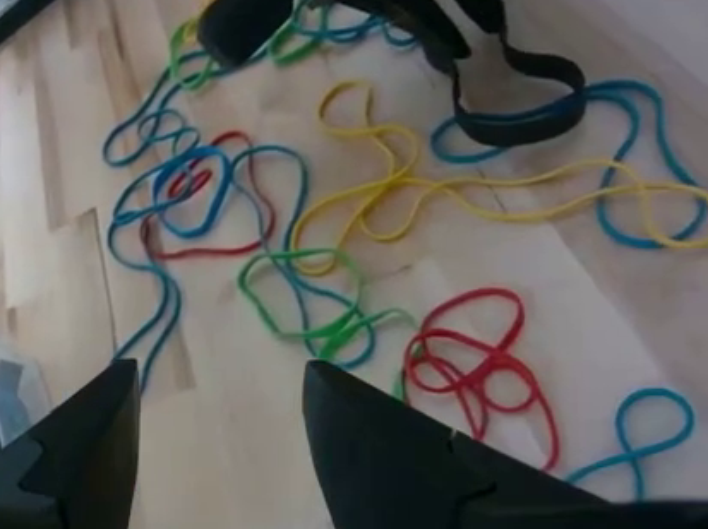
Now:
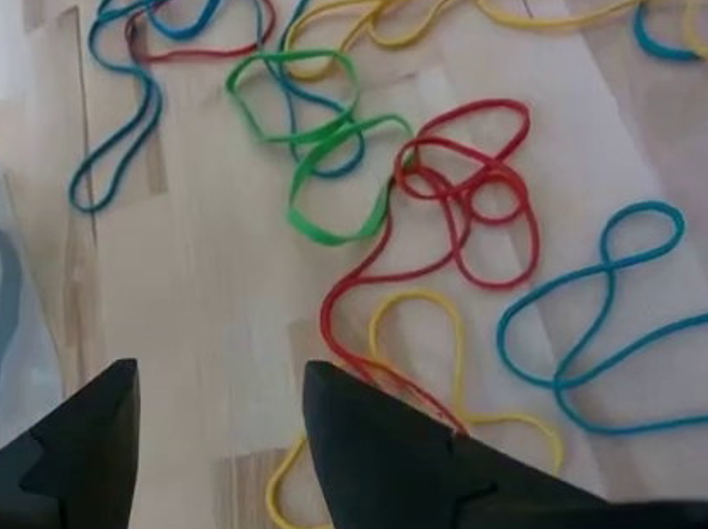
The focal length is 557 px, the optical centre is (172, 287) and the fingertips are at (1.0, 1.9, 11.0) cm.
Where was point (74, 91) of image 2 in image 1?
[99, 289]
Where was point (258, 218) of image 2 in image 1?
[283, 412]
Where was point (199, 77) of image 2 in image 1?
[212, 274]
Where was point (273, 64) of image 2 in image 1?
[281, 261]
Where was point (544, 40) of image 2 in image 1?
[519, 231]
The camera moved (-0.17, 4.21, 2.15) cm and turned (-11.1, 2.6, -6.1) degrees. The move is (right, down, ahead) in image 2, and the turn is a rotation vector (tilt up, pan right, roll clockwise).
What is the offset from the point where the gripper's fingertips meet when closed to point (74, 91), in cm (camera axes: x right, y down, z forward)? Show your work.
Match in image 1: (99, 289)
Lens distortion: small
With the camera's turn undone = (99, 289) rotated by (11.1, -2.6, 6.1) degrees = (77, 170)
Parallax in y = 170 - 91 = 79 px
Pixels from centre = 170 - 287 = -117 px
Depth = (focal length * move down - pixels from centre * move ahead) / parallax = (557 * 4.21 - (-117) * 2.15) / 79 = (2344.97 - (-251.55)) / 79 = 2596.52 / 79 = 32.9 cm
Right of the camera = (x - centre x) * depth / focal length = (74 - 172) * 32.9 / 557 = -5.8 cm
Down from the camera = (y - centre y) * depth / focal length = (91 - 287) * 32.9 / 557 = -11.6 cm
Offset = (right, down, depth) - fingertips = (-5.8, -11.6, 32.9) - (1.0, 1.9, 11.0) = (-6.8, -13.5, 21.9) cm
Between the fingers? no
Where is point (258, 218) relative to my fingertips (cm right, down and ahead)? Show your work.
Match in image 1: (283, 412)
Lens distortion: small
With the camera's turn undone = (283, 412) rotated by (11.1, -2.6, 6.1) degrees = (247, 311)
Parallax in y = 311 - 218 = 93 px
Pixels from centre = 311 - 287 = 24 px
Depth = (focal length * move down - pixels from centre * move ahead) / parallax = (557 * 4.21 - 24 * 2.15) / 93 = (2344.97 - 51.6) / 93 = 2293.37 / 93 = 24.7 cm
Right of the camera = (x - centre x) * depth / focal length = (258 - 172) * 24.7 / 557 = 3.8 cm
Down from the camera = (y - centre y) * depth / focal length = (218 - 287) * 24.7 / 557 = -3.1 cm
Offset = (right, down, depth) - fingertips = (3.8, -3.1, 24.7) - (1.0, 1.9, 11.0) = (2.8, -5.0, 13.7) cm
Between the fingers? no
